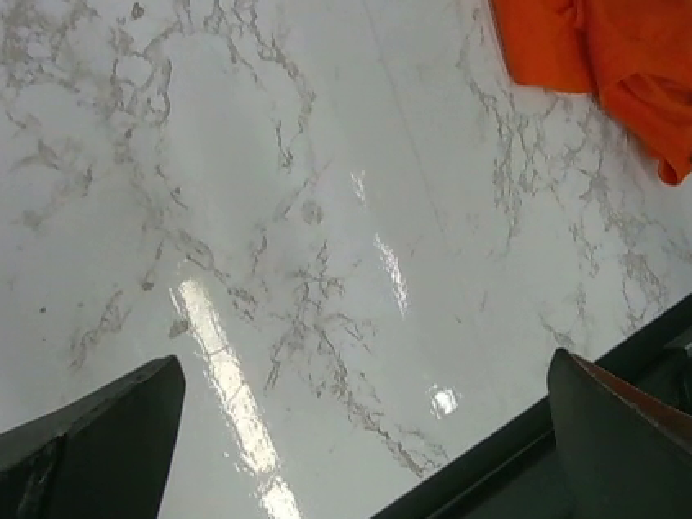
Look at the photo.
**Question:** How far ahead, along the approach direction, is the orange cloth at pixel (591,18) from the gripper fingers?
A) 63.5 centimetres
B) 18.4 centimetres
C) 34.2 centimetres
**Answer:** C

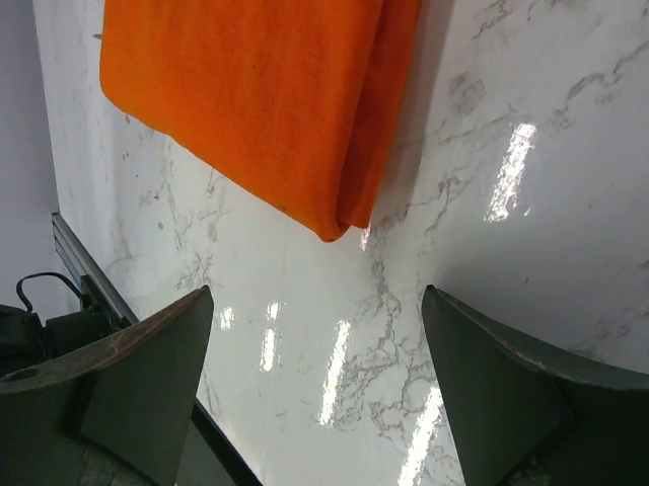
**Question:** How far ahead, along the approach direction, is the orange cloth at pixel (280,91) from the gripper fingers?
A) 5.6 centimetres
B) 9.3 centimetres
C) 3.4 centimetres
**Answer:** A

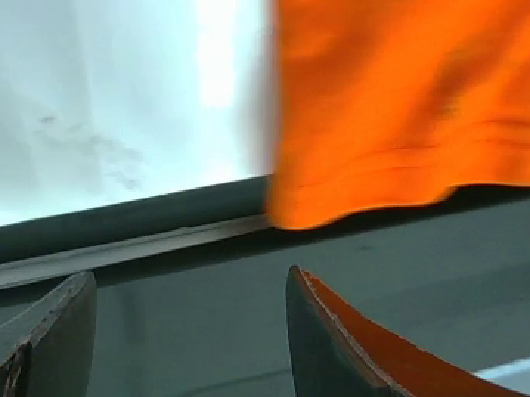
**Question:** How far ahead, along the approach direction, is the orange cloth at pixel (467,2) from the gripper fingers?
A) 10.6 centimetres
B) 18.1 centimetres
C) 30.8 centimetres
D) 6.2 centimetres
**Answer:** D

